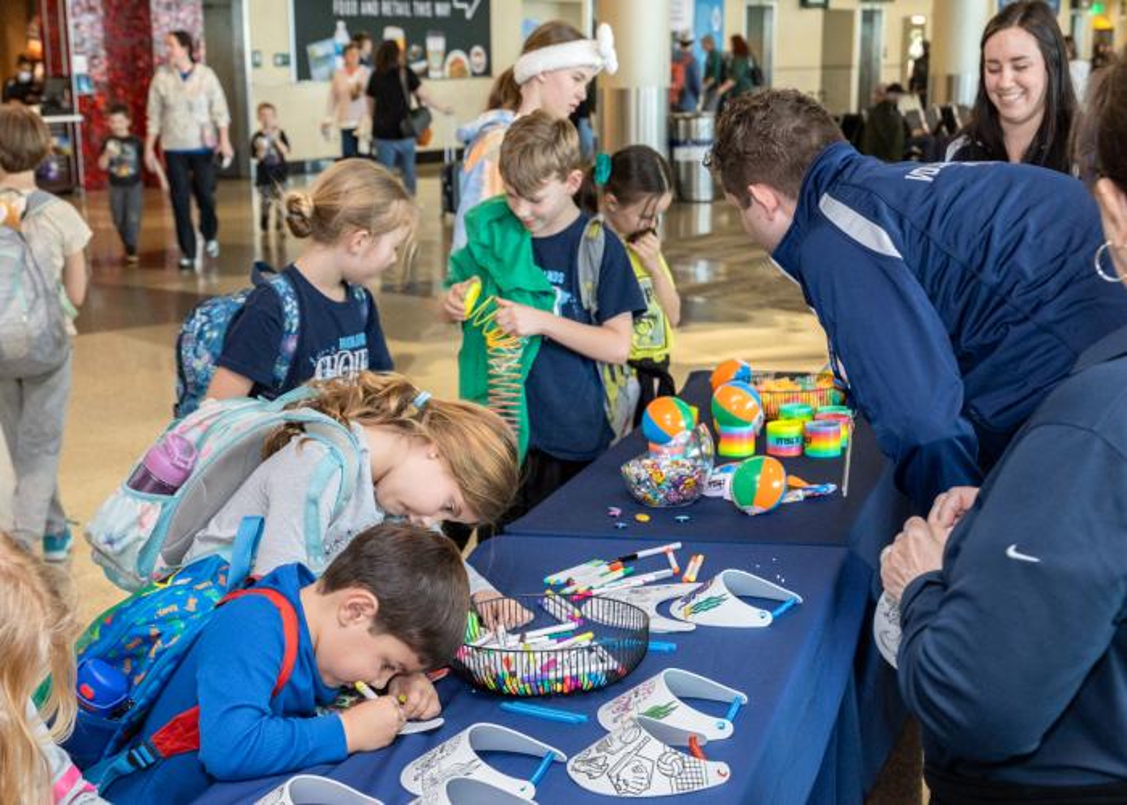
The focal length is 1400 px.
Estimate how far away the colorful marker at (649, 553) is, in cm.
254.9
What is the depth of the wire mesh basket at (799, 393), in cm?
346.6
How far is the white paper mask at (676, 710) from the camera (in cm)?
187.4
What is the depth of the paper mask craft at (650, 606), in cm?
229.7
